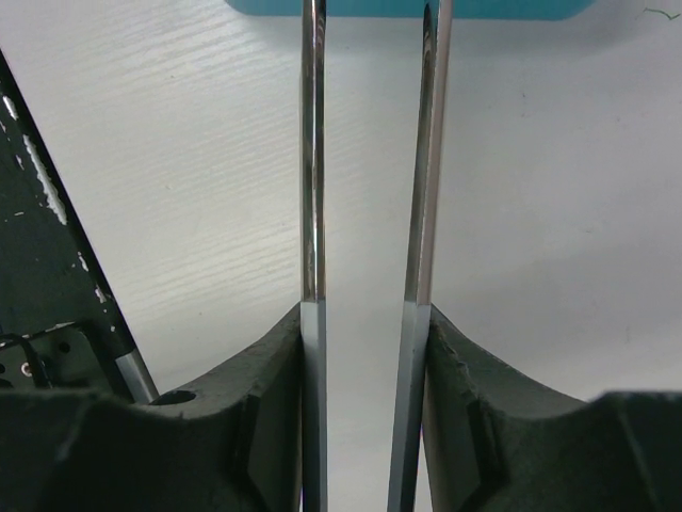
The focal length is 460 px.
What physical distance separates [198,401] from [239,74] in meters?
0.19

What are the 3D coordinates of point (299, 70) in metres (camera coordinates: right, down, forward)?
(-0.019, -0.089, 0.224)

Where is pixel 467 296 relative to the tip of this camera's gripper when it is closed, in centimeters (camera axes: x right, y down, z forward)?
(5.9, 0.4, 9.2)

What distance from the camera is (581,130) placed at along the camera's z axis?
0.22 m

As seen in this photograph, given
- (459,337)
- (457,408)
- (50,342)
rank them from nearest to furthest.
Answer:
(457,408) → (459,337) → (50,342)

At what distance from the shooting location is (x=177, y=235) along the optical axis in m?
0.25

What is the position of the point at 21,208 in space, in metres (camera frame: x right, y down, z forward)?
(-0.166, -0.025, 0.250)

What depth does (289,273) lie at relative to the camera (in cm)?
24.7

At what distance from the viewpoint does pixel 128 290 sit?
0.26 meters

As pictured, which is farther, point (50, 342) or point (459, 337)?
point (50, 342)

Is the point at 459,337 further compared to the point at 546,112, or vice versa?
the point at 546,112

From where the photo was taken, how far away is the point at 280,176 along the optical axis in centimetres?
23.6

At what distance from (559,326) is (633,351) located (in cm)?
4.4

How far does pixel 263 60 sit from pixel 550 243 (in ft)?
0.56

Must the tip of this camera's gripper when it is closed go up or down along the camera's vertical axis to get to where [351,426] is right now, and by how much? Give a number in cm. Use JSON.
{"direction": "down", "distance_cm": 8.0}

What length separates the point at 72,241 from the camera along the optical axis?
253 mm

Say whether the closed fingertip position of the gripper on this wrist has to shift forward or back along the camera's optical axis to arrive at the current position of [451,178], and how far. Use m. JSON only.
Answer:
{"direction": "forward", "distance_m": 0.080}

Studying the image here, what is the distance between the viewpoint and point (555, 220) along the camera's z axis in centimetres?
22.9

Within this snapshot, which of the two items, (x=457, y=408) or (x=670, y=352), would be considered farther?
(x=670, y=352)

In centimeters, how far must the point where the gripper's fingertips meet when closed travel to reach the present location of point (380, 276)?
9.5

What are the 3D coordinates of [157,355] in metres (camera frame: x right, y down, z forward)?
(-0.102, 0.056, 0.264)

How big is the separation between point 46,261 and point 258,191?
12.2 centimetres

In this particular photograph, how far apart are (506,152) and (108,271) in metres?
0.22

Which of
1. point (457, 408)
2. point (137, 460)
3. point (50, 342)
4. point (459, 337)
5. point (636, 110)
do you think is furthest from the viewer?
point (50, 342)

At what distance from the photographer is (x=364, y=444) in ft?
0.87

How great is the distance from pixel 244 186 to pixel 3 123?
0.12 metres

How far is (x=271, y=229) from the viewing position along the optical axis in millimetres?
243
